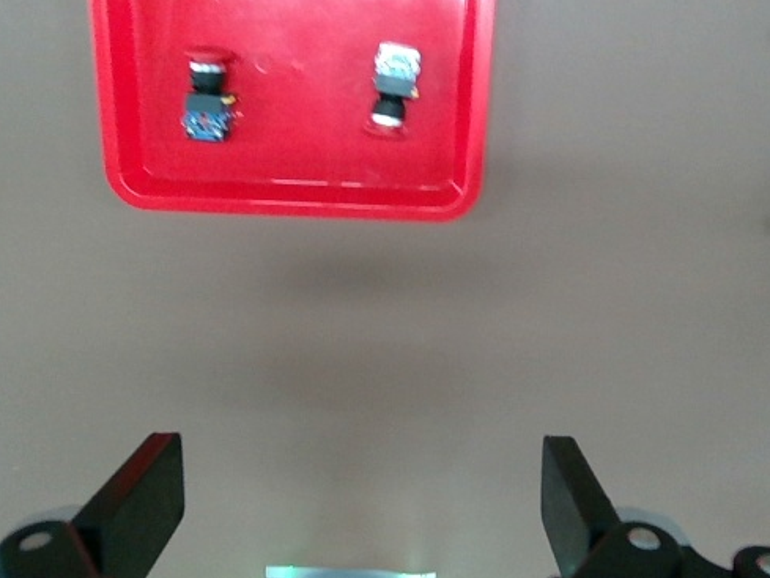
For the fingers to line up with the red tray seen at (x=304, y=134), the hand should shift 8.0 cm left.
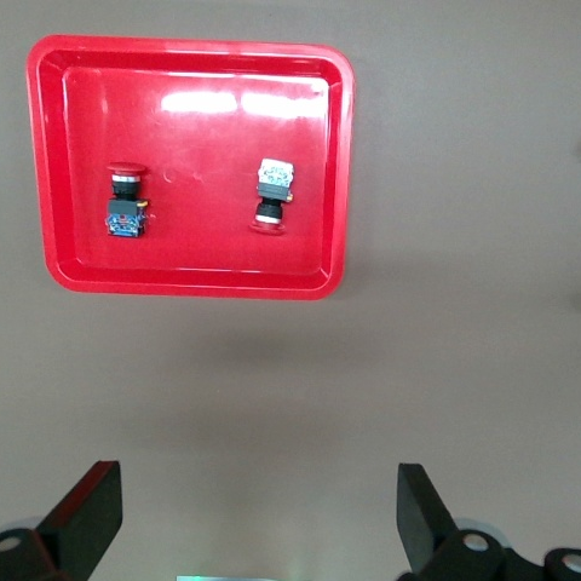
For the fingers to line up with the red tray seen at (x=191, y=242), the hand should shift 10.5 cm left.
